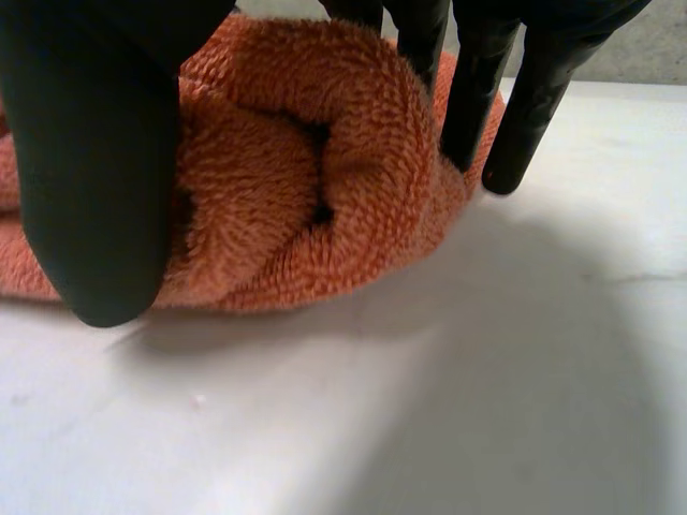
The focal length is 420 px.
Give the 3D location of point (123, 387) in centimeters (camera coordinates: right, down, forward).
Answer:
(-11.2, 6.9, 21.7)

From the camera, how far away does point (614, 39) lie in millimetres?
508

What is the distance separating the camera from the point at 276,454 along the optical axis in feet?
0.604

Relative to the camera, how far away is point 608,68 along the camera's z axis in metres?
0.521

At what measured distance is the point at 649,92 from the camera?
459 mm

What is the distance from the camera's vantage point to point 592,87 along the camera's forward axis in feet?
1.621

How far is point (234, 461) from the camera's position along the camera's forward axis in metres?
0.183

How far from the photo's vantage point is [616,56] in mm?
512

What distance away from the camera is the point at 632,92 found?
0.465 metres

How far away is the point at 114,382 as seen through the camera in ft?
0.722
